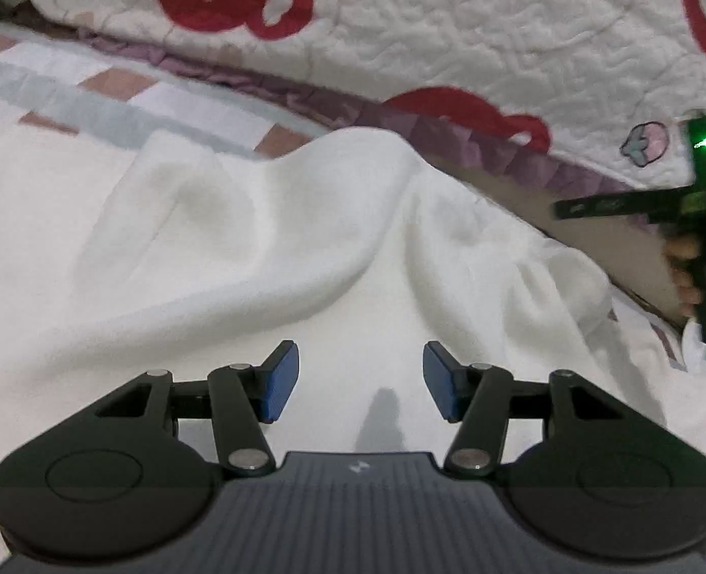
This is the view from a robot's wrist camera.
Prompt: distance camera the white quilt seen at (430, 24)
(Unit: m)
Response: Measured from the camera, the white quilt seen at (430, 24) is 0.306 metres away.

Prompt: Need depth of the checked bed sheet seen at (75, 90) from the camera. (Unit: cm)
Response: From where the picture was taken, the checked bed sheet seen at (75, 90) is about 24.7 centimetres away.

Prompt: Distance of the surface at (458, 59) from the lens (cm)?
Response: Looking through the camera, the surface at (458, 59) is about 32.5 centimetres away.

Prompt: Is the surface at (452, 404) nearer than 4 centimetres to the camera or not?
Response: no

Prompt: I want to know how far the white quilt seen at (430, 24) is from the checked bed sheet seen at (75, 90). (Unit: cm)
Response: A string stretched from the white quilt seen at (430, 24) to the checked bed sheet seen at (75, 90) would measure 35.4 centimetres.

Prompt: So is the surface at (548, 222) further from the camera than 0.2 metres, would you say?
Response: yes

